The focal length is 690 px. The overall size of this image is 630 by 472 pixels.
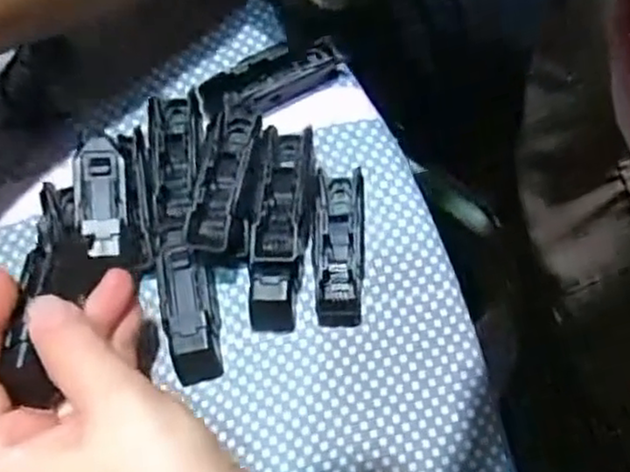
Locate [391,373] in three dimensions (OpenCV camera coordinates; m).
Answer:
(0.032, 0.057, 0.281)

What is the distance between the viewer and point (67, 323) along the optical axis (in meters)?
0.226

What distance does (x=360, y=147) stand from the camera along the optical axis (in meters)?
0.318

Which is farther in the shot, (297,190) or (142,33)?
(142,33)

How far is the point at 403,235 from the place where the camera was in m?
0.300

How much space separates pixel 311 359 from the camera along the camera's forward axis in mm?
286

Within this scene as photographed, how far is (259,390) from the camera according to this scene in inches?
11.17

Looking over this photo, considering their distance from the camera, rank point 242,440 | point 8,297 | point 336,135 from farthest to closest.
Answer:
point 336,135
point 242,440
point 8,297

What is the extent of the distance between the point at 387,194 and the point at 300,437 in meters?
0.112

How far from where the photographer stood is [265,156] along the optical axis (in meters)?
0.299

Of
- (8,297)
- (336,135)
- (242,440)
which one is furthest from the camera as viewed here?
(336,135)

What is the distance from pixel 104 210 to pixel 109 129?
2.21 inches

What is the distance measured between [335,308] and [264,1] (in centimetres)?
15.9

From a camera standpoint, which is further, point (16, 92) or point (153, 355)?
point (16, 92)

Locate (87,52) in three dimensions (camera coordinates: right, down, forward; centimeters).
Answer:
(-10.5, -8.5, 33.6)

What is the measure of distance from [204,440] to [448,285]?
0.424 feet

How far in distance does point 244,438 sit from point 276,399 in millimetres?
20

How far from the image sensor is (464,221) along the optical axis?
1.929 feet

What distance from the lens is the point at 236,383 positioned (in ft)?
0.938

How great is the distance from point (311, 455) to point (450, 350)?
0.071m

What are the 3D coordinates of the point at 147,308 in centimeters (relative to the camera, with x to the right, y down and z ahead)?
(-7.2, 3.2, 30.3)

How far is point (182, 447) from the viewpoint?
0.204 metres
